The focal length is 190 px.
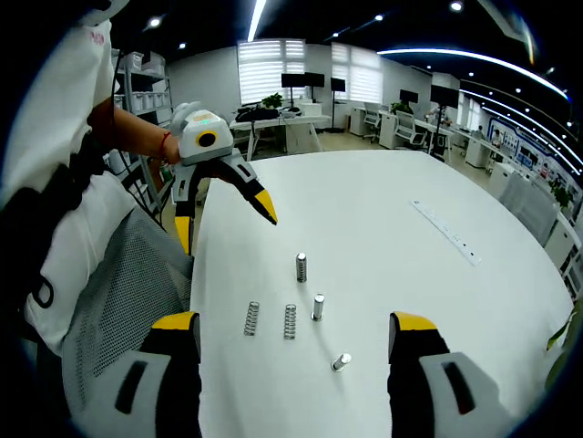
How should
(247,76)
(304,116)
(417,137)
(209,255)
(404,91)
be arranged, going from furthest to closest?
(404,91) > (247,76) > (417,137) > (304,116) > (209,255)

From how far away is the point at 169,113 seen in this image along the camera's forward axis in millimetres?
2363

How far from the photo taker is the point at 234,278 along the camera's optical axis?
318 mm

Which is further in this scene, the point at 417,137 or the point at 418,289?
the point at 417,137

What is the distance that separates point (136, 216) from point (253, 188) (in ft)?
0.748

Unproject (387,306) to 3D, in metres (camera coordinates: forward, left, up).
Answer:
(0.260, -0.146, -0.127)

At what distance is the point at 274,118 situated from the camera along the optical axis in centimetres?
205.7

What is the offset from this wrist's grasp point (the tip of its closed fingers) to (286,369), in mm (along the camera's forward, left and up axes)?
(72, 15, -123)

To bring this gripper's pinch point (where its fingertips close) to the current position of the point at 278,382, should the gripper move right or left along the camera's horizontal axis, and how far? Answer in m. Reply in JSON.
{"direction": "left", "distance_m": 0.026}

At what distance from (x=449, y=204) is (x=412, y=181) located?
0.572ft

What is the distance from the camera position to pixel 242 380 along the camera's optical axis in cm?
18.3

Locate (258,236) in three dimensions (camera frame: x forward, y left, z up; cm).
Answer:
(40.3, 7.9, -2.3)

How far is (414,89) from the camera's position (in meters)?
4.011

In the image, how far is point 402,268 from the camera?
315 mm

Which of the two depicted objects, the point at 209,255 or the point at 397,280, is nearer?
the point at 397,280

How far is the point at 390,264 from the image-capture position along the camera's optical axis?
0.327 m

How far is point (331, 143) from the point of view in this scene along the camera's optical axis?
366.3 centimetres

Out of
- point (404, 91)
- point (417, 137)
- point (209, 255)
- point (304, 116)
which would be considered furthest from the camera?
point (404, 91)

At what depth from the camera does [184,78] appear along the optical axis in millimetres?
2909

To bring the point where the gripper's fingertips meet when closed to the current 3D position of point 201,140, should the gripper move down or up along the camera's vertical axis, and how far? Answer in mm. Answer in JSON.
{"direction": "up", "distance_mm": 171}

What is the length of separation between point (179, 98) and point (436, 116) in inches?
227.63

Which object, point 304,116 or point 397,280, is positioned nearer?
point 397,280

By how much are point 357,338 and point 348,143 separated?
13.433ft

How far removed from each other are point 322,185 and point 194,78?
4735 mm

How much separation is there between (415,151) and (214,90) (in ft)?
14.518

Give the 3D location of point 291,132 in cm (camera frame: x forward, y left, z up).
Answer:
(280.7, 5.5, 148.4)

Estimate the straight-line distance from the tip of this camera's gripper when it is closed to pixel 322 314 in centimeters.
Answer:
15.6
